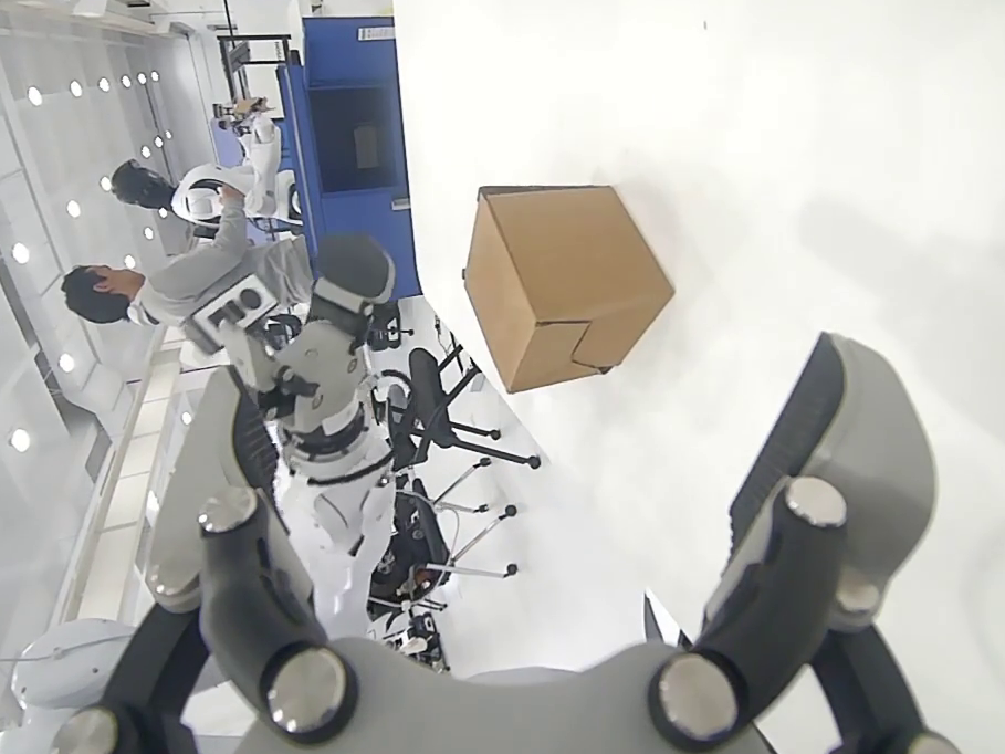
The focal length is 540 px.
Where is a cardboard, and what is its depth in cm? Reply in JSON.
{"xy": [563, 280], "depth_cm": 27.0}
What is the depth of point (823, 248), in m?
0.200
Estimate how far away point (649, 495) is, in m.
0.334
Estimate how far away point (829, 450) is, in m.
0.076
